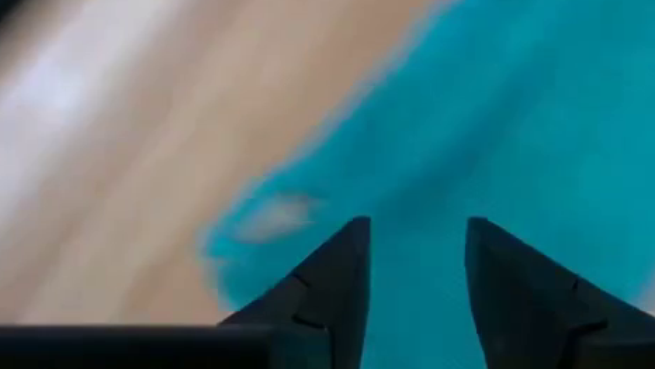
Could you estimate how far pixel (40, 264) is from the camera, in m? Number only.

0.226

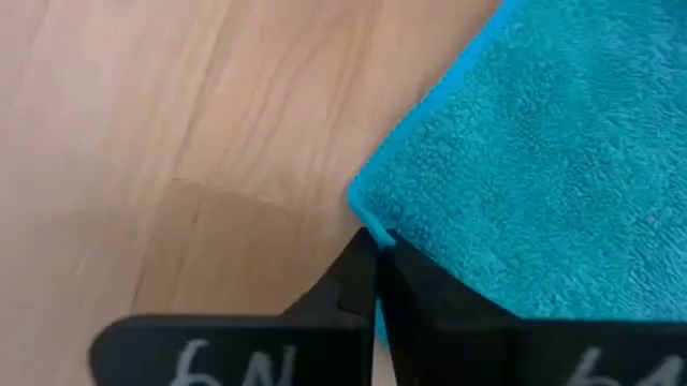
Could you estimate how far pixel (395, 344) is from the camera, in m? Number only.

0.090

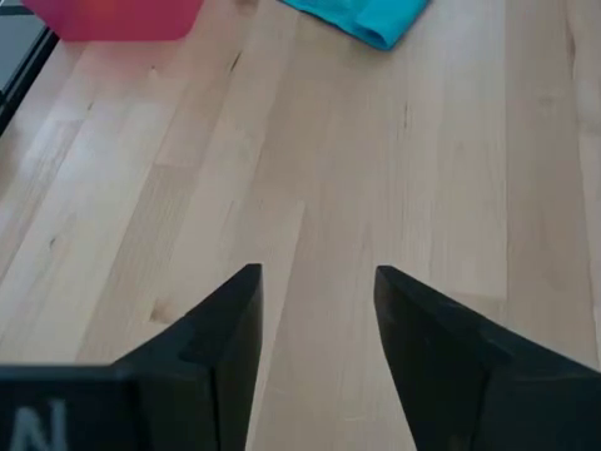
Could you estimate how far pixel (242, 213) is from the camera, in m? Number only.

0.316

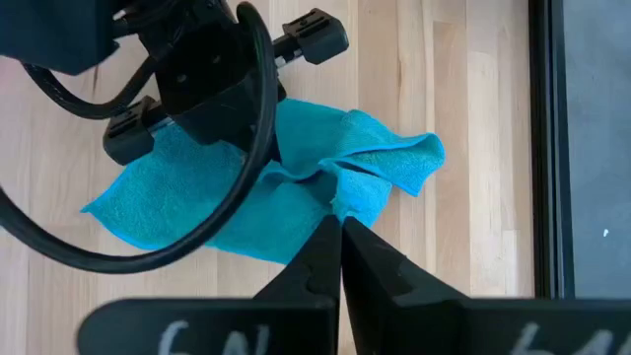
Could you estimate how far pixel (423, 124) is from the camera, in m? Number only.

0.358

